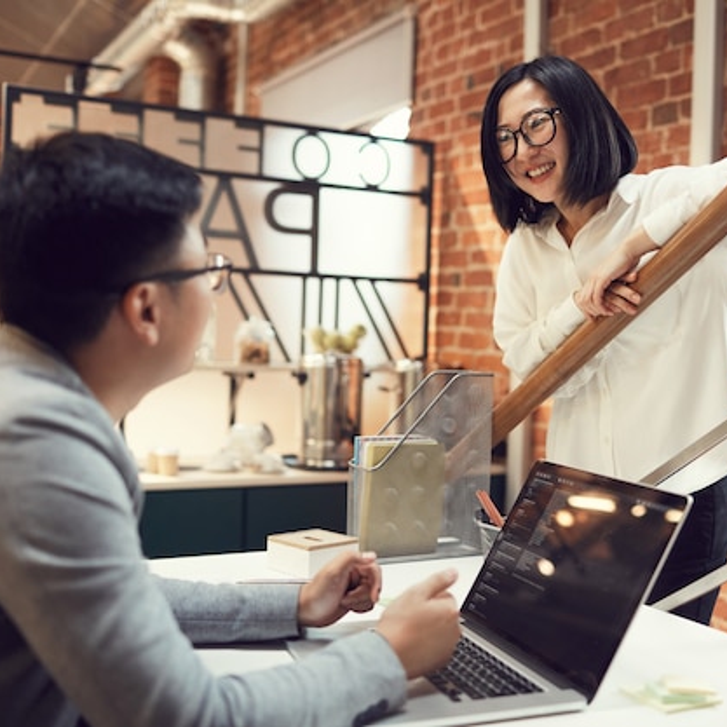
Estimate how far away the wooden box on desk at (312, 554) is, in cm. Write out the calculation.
Endpoints: (266, 560), (358, 547)
True span ≈ 14.4 cm
Apparent span = √((358 - 266)² + (560 - 547)²) = 93 px
Focal length ≈ 1020 px
Distance from the camera = focal length × true span / apparent span = 1020 × 14.4 / 93 = 157.9 cm
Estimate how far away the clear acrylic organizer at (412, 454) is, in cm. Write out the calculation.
Endpoints: (433, 371), (433, 558)
True span ≈ 31.8 cm
Apparent span = 558 - 371 = 187 px
Distance from the camera = focal length × true span / apparent span = 1020 × 31.8 / 187 = 173.5 cm
